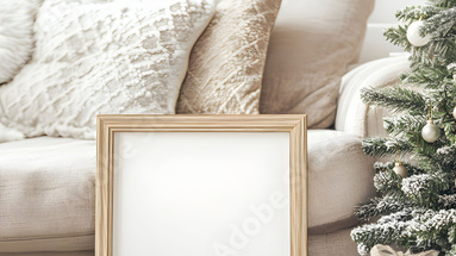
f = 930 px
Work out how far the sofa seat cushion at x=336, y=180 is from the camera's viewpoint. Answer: around 2.09 m
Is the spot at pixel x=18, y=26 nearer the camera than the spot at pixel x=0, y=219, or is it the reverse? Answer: the spot at pixel x=0, y=219
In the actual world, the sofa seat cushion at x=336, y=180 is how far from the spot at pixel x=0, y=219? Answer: around 0.74 m
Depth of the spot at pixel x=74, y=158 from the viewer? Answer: around 2.04 m
